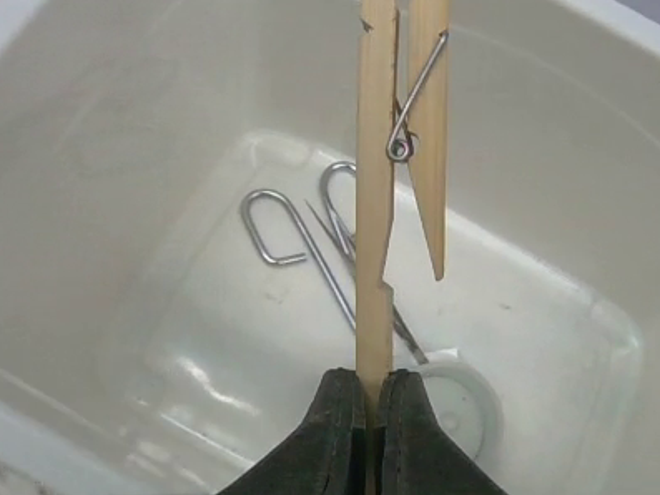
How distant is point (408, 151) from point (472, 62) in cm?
17.0

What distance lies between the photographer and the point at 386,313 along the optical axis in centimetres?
14.0

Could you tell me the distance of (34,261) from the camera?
273 millimetres

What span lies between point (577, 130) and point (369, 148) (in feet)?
0.61

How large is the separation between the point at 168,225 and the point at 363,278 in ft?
0.88

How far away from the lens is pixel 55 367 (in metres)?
0.33

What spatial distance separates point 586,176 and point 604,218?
0.104ft

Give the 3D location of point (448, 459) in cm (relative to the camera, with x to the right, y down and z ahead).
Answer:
(1.6, 3.0, 8.8)

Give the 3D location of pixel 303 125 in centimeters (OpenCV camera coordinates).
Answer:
(-1.5, -7.2, 40.0)

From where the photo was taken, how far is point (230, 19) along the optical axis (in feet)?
1.03

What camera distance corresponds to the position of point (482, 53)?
0.28 m

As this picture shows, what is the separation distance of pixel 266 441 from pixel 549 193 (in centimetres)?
19.9

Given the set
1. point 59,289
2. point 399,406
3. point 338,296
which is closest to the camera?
point 399,406

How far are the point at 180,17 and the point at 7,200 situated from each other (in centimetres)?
10.5

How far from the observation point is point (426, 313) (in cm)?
37.5

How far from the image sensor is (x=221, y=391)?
1.173 ft

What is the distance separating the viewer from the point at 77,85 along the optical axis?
0.835ft

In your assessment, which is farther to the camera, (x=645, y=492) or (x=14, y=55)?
(x=645, y=492)

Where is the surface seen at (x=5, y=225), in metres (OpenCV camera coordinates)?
(-0.115, -0.007, 0.247)

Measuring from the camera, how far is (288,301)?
375 mm

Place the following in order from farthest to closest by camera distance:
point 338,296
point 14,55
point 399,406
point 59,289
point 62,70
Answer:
point 338,296 > point 59,289 > point 62,70 > point 14,55 > point 399,406

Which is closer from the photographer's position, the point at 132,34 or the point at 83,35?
the point at 83,35

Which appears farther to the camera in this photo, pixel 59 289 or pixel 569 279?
pixel 569 279
